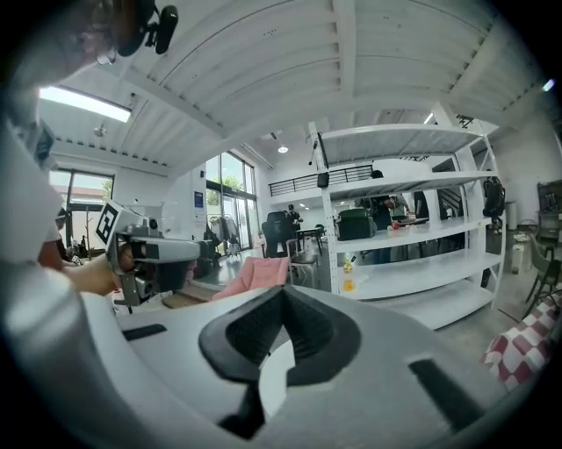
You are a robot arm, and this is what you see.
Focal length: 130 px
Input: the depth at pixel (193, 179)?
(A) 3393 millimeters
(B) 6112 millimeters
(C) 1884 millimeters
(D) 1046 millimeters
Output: (A) 3393 millimeters
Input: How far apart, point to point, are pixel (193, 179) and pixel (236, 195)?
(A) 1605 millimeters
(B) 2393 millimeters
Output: (B) 2393 millimeters
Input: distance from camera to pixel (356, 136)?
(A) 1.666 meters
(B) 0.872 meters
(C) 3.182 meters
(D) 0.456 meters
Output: (B) 0.872 meters
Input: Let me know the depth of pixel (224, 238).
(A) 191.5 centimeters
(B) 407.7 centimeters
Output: (B) 407.7 centimeters
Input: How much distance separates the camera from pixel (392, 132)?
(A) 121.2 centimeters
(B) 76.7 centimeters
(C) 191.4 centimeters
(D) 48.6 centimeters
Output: (B) 76.7 centimeters
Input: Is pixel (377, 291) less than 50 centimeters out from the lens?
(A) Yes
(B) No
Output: (B) No
